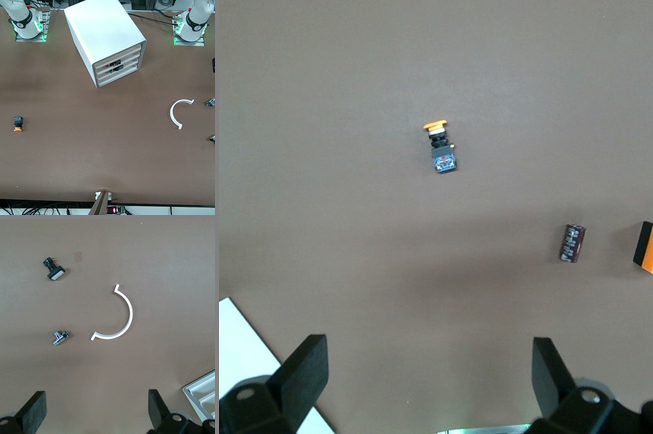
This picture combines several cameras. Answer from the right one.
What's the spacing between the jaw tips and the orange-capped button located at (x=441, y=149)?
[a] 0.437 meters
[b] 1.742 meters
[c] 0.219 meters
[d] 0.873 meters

[a] 0.437 meters

